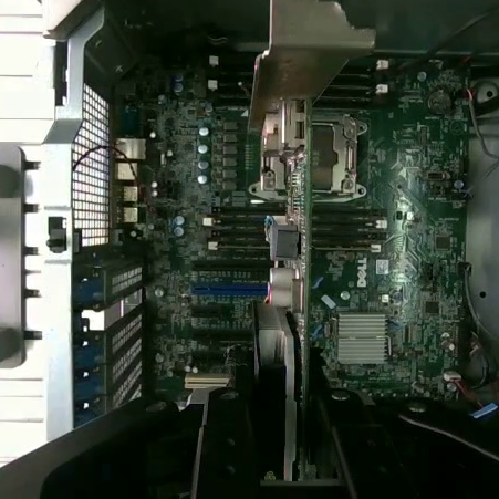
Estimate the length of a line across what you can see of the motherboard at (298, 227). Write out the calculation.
True span ≈ 29.7 cm
Edges: (127, 231), (465, 224)
Span in the image = √((465 - 127)² + (231 - 224)²) = 338 px
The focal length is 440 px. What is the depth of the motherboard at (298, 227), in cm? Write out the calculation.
Depth = focal length · true span / span in the image = 440 · 29.7 / 338 = 38.7 cm
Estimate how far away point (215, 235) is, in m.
0.373
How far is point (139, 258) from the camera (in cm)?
37.4
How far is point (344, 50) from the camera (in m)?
0.100
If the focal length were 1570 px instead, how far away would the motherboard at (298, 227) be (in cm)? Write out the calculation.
Depth = focal length · true span / span in the image = 1570 · 29.7 / 338 = 138.0 cm
